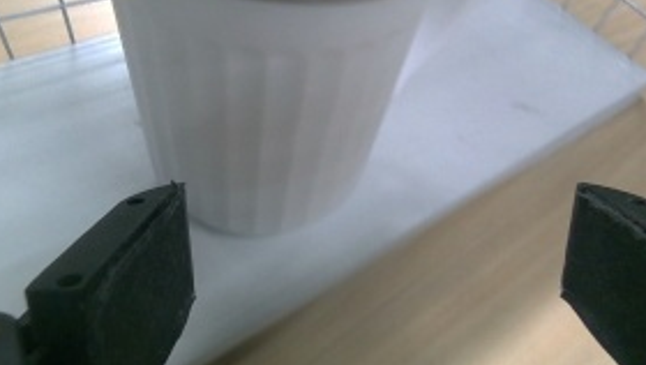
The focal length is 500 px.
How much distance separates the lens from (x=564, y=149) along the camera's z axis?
10.01 inches

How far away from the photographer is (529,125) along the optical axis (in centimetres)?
23.7

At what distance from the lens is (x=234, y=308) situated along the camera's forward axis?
0.532 feet

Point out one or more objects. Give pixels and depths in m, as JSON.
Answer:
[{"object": "mug", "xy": [278, 77], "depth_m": 0.114}]

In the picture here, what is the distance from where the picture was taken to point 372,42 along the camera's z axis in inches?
4.45

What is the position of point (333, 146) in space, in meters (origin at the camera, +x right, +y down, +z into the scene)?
(0.003, -0.010, 0.143)

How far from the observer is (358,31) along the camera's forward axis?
0.107 metres

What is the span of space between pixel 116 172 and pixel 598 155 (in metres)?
0.229

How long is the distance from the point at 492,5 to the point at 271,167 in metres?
0.219

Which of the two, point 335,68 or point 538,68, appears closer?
point 335,68

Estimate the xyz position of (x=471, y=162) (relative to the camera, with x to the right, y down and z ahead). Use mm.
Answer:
(65, -9, 217)

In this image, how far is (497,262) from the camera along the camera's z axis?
0.207 metres

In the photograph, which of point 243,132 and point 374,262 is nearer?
point 243,132

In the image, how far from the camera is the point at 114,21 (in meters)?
0.247

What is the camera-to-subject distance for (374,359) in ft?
0.573

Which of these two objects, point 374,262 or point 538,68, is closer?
point 374,262

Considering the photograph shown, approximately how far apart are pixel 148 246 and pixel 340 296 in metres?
0.117

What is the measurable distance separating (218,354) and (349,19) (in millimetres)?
111
